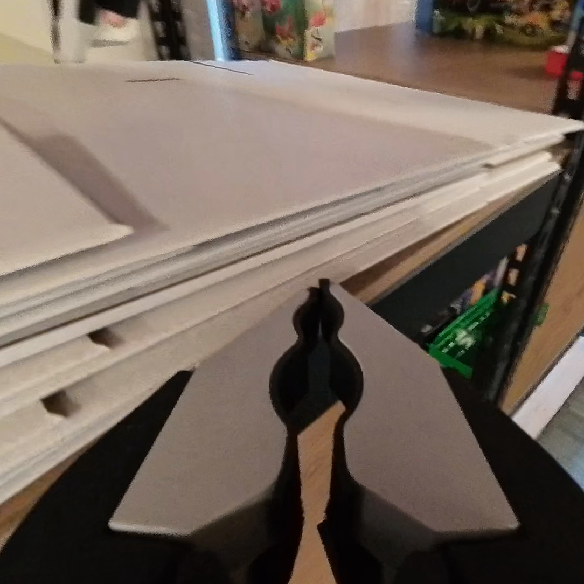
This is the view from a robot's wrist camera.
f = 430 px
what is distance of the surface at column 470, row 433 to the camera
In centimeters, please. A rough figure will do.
About 8 centimeters.
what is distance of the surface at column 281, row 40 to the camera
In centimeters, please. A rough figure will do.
The camera is 68 centimeters from the surface at column 281, row 40.
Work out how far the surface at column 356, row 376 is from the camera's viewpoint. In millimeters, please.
Roughly 93 millimeters.
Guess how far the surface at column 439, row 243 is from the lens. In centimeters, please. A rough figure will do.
It's about 24 centimeters away.
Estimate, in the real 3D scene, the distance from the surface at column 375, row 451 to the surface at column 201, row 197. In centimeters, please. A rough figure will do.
roughly 11 centimeters
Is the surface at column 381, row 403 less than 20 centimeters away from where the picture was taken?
Yes.
